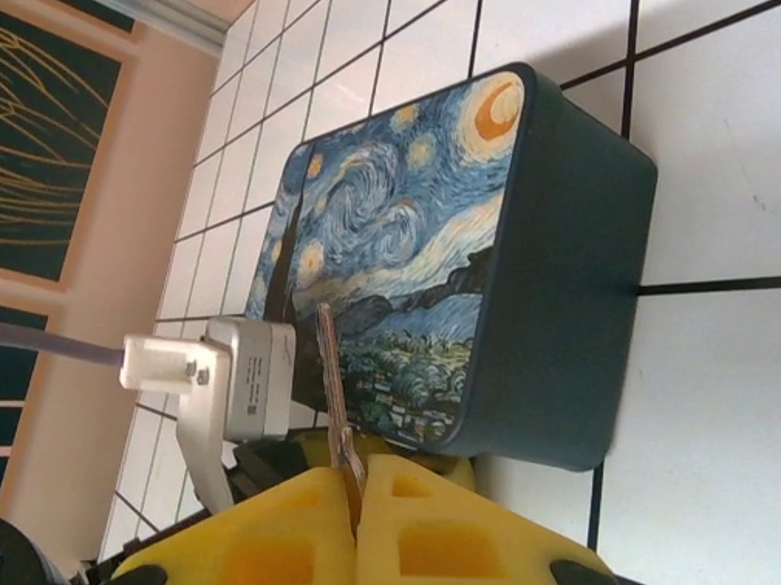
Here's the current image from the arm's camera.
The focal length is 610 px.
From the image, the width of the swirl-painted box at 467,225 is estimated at 12.6 cm.
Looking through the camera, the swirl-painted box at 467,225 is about 19.6 cm away.
